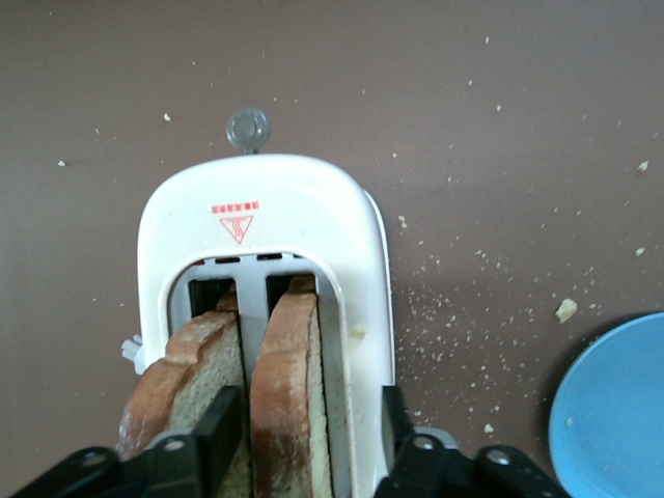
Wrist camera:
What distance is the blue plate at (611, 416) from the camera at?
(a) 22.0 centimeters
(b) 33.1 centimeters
(b) 33.1 centimeters
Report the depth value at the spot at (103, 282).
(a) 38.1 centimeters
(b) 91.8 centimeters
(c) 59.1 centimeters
(a) 38.1 centimeters
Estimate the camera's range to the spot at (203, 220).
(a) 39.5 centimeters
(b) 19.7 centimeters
(b) 19.7 centimeters
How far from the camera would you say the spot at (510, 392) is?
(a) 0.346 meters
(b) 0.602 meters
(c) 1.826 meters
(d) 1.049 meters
(a) 0.346 meters
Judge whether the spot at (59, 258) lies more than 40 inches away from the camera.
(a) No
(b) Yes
(a) No
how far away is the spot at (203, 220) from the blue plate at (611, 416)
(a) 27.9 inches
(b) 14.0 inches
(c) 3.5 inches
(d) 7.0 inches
(b) 14.0 inches
